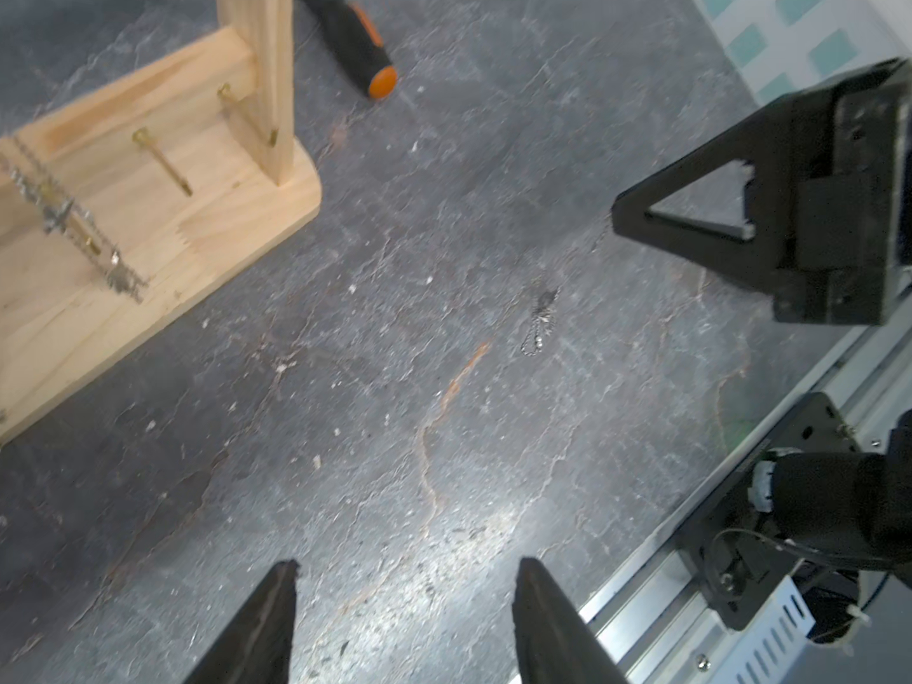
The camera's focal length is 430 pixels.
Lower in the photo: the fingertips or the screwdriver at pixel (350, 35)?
The fingertips are lower in the photo.
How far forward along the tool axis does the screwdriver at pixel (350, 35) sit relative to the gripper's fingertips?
It's 28.2cm.
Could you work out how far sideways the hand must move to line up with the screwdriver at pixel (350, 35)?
That's 3.6cm to the left.
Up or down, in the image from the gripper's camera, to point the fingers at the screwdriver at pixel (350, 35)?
Looks like up.
